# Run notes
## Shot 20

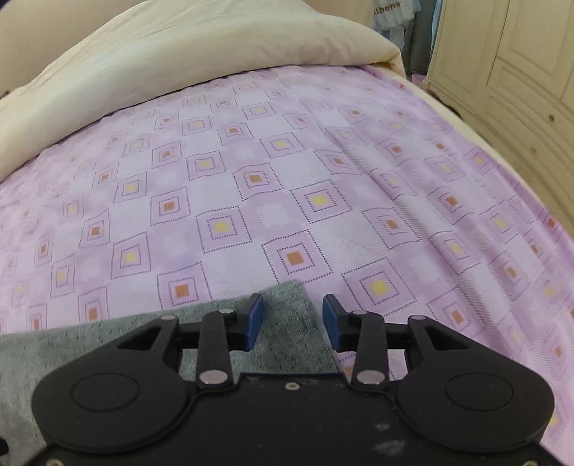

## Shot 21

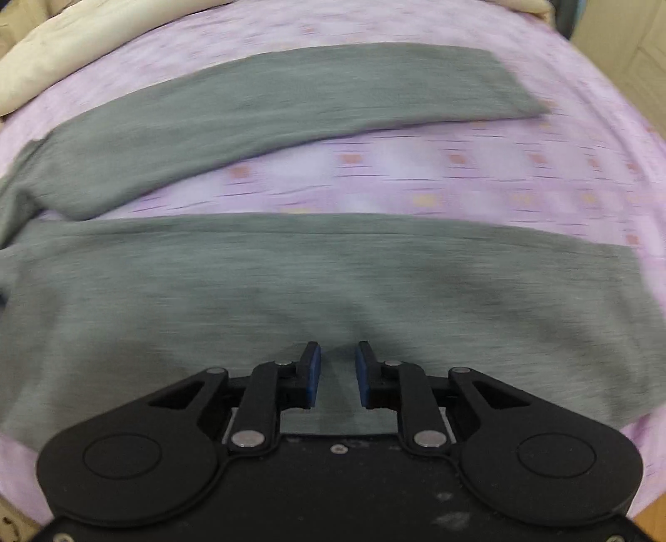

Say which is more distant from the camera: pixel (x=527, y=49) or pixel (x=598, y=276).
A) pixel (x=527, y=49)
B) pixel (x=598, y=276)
A
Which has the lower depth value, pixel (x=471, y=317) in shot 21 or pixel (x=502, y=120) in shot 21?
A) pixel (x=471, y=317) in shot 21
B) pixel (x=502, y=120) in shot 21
A
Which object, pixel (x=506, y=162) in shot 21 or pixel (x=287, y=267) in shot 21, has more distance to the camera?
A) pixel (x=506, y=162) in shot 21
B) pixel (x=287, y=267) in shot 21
A
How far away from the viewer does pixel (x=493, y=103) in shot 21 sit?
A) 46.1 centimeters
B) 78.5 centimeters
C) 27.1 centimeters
C
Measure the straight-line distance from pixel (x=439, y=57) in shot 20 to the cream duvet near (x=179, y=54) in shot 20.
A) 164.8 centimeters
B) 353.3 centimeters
A
